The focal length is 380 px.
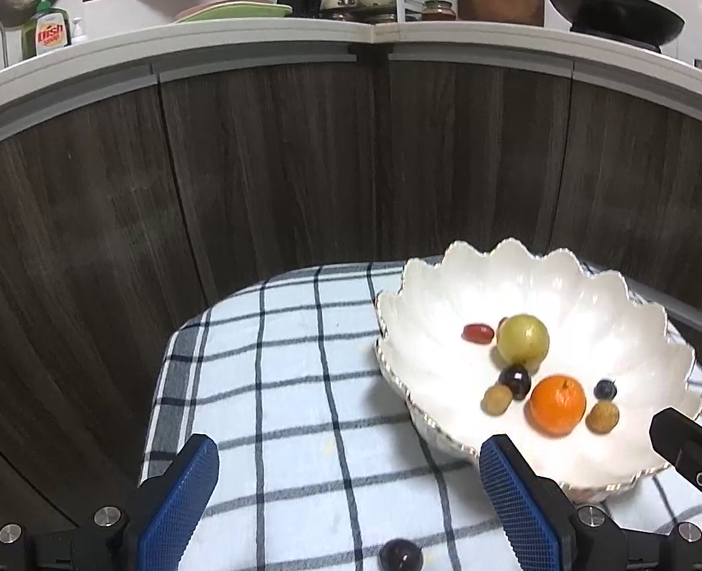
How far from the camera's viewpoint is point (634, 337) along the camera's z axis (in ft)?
0.97

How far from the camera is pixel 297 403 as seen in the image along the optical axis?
11.67 inches

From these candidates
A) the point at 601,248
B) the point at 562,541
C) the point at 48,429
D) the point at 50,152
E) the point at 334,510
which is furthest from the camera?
the point at 601,248

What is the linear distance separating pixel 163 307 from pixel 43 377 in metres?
0.20

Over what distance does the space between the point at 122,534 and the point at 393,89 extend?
0.76 meters

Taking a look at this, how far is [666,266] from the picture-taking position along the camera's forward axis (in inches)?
18.94

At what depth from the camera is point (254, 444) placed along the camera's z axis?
0.26 m

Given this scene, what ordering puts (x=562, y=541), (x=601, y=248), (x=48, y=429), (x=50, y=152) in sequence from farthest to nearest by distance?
1. (x=601, y=248)
2. (x=48, y=429)
3. (x=50, y=152)
4. (x=562, y=541)

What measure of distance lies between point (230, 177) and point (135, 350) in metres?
0.28

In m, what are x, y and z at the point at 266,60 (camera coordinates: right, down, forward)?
(-0.124, -0.341, 0.495)

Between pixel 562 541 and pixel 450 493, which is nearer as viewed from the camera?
pixel 562 541

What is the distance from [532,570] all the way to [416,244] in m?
0.78

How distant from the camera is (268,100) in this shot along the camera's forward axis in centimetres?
52.8

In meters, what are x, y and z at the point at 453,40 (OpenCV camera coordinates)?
(0.170, -0.419, 0.537)

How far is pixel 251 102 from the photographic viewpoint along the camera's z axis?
1.656 feet

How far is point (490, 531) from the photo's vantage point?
196 mm

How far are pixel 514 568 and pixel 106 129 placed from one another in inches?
21.82

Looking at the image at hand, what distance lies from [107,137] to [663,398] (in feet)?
2.02

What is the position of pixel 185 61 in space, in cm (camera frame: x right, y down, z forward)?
(-20.7, -29.4, 39.8)

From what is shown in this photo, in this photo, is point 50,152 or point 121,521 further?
point 50,152

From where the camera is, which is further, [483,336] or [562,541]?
[483,336]

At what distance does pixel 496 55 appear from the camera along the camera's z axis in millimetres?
522

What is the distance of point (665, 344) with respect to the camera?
258 mm
